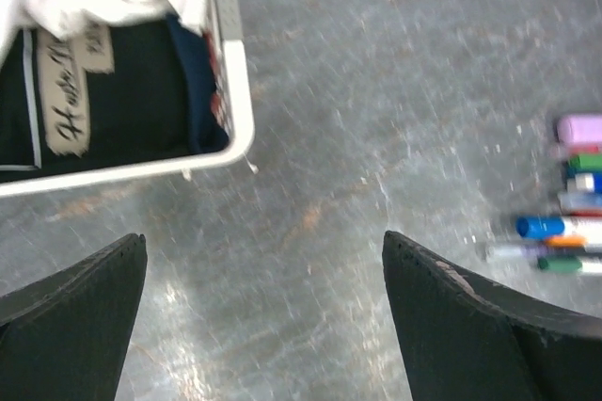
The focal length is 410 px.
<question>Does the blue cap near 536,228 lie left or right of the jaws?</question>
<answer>right</answer>
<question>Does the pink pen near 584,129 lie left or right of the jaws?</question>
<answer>right</answer>
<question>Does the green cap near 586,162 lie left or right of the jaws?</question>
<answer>right</answer>
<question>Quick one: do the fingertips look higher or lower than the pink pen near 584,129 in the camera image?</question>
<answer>lower</answer>
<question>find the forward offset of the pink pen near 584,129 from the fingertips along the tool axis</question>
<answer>161 millimetres</answer>
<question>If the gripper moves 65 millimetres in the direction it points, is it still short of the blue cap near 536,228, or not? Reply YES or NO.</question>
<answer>YES</answer>
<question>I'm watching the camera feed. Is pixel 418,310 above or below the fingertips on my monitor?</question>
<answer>below</answer>
